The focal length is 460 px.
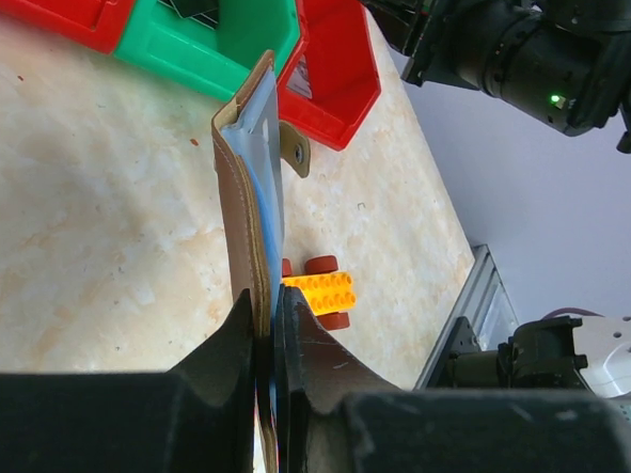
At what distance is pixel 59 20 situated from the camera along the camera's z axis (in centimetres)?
23.6

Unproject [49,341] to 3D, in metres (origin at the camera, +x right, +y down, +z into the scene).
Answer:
(-0.136, 0.053, 0.223)

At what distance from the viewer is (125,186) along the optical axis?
0.921ft

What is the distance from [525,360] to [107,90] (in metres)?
0.463

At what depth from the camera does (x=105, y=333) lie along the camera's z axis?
0.248 metres

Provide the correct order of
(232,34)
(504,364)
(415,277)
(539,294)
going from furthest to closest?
(539,294) → (415,277) → (504,364) → (232,34)

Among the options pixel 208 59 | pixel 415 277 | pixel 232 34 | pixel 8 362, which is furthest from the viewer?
pixel 415 277

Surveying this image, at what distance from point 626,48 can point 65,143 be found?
32.2 cm

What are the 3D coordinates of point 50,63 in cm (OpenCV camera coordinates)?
(-15.7, -10.3, 25.9)

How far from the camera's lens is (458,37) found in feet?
1.117

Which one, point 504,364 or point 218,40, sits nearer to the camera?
point 218,40

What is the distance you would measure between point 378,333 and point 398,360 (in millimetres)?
44

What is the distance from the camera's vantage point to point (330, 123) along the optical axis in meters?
0.424

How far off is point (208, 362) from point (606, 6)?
0.287 m

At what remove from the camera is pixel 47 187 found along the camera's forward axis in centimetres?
24.1

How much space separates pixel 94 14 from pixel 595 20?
0.906 ft

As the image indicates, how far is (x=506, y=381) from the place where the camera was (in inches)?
20.11

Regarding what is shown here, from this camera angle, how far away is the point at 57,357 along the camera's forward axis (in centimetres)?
22.4

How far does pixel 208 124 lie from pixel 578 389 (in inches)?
16.48

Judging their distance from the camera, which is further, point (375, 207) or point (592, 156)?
point (592, 156)

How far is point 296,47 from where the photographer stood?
337 millimetres

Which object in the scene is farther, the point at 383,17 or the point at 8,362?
the point at 383,17

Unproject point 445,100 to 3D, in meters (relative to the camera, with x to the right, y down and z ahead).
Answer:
(0.204, -0.215, 0.751)
